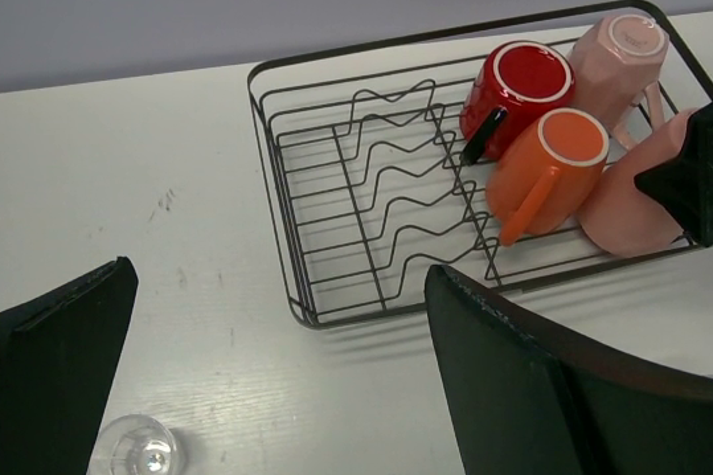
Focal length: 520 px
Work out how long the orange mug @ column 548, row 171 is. 4.6 inches
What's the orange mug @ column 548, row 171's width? 3.1 inches
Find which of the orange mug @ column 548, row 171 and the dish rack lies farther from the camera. the dish rack
